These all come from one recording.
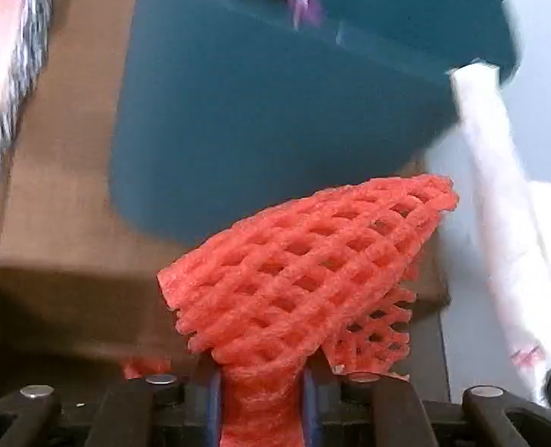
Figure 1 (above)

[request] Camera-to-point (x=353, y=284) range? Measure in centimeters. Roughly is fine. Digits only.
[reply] 12
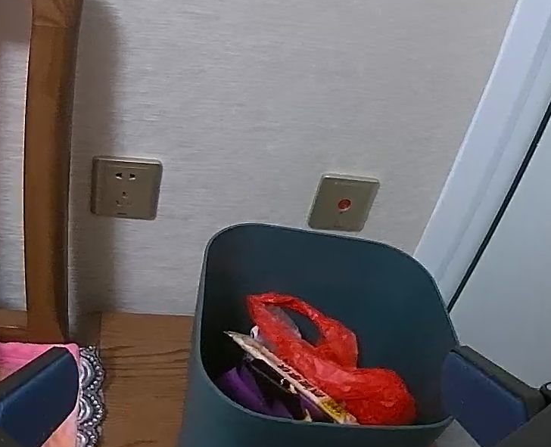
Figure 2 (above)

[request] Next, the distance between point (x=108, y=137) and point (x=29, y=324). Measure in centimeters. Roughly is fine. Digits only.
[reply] 24
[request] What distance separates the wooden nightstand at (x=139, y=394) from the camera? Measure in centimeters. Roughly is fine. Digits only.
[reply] 66
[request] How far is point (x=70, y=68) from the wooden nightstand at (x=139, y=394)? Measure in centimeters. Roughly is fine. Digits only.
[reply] 40
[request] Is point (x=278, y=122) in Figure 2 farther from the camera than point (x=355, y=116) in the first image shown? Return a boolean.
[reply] True
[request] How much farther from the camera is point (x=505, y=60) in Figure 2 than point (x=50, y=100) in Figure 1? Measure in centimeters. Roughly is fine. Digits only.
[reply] 16
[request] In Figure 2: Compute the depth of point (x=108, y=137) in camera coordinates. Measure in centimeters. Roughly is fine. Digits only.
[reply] 61
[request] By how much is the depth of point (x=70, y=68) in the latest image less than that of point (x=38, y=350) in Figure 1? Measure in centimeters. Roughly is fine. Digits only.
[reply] 13
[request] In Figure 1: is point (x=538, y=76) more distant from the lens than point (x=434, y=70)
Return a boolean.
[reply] True
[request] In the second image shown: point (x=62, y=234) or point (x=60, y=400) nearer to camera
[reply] point (x=60, y=400)
